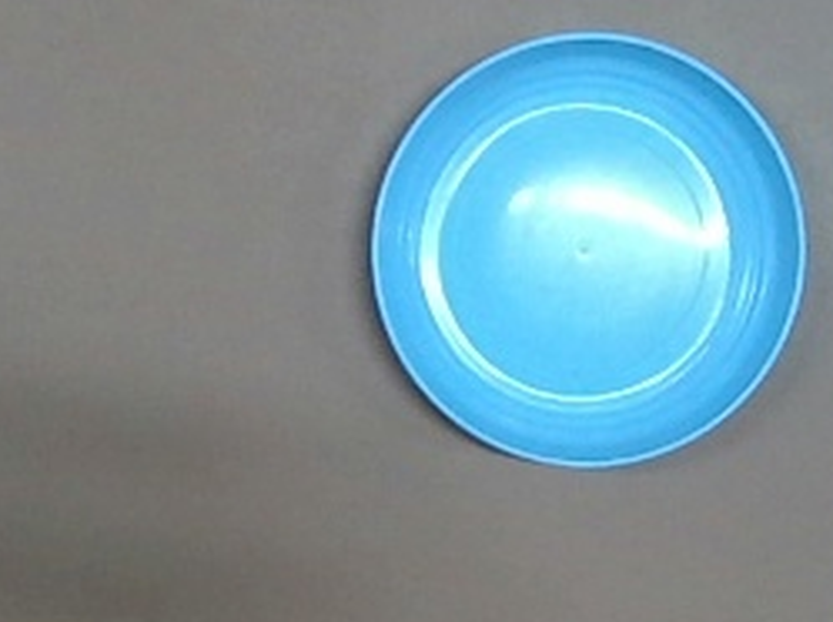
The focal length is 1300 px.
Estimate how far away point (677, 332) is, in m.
0.608
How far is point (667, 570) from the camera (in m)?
0.626
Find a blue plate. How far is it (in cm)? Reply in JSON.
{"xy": [590, 212], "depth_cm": 60.5}
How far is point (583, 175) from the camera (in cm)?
60.4
